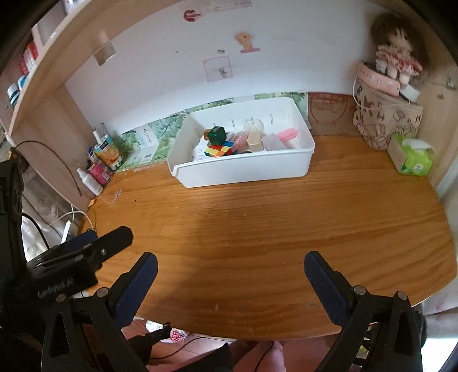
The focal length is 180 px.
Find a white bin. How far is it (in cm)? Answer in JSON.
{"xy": [279, 114], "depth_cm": 46.8}
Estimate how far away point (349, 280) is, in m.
0.227
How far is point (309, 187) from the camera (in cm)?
35.0
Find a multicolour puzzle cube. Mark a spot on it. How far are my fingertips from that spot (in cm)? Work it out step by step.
Where the fingertips would meet: at (233, 250), depth ≈ 12.9 cm
Multicolour puzzle cube: at (229, 147), depth ≈ 39.0 cm
Forward = object depth - fingertip depth = 39.0 - 12.9 = 26.1 cm
Right of the fingertips ≈ -0.6 cm
Down from the fingertips ≈ -16.1 cm
Total distance = √(forward² + right² + down²) = √(26.1² + (-0.6)² + (-16.1)²) = 30.7 cm
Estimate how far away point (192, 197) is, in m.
0.408
